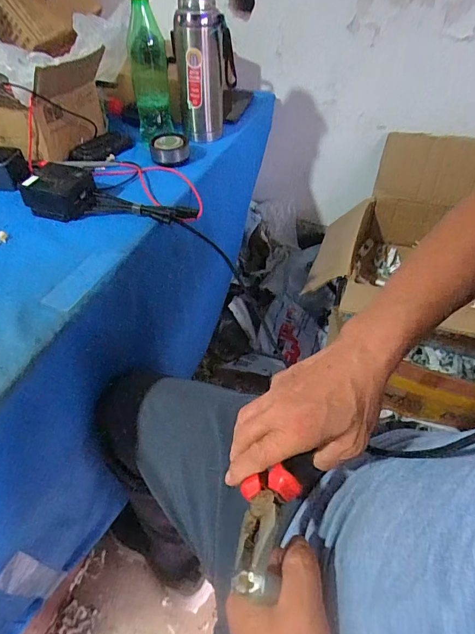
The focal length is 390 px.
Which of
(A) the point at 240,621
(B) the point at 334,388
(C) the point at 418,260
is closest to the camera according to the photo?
(A) the point at 240,621

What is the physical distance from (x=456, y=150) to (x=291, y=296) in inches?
20.18

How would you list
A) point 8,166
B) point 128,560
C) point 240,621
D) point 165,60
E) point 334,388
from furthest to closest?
1. point 128,560
2. point 165,60
3. point 8,166
4. point 334,388
5. point 240,621

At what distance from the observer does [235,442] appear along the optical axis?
13.33 inches

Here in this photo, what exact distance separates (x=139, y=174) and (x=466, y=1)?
0.666m

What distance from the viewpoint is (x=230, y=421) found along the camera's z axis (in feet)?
1.517

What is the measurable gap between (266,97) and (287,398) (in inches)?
31.75

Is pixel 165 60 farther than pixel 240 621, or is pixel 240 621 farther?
pixel 165 60

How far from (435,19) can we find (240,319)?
77.7 cm

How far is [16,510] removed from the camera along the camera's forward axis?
1.539ft

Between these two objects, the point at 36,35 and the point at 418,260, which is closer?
the point at 418,260

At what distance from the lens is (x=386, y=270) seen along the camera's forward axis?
951 mm

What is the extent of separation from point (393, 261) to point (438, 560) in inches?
32.71

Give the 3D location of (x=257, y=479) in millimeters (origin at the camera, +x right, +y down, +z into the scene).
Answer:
(16, 125, 311)

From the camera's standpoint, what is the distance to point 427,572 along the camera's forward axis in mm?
221

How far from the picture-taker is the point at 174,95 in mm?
664

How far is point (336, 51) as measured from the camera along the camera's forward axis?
0.810 meters

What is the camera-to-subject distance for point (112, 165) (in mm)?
654

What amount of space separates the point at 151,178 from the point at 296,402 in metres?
0.454

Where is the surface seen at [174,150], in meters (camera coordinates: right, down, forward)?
(-0.106, -0.282, 0.651)

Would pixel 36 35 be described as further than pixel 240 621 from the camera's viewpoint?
Yes

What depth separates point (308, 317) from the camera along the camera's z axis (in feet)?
3.457

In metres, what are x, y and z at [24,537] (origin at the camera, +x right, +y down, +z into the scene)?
(-0.274, 0.282, 0.512)
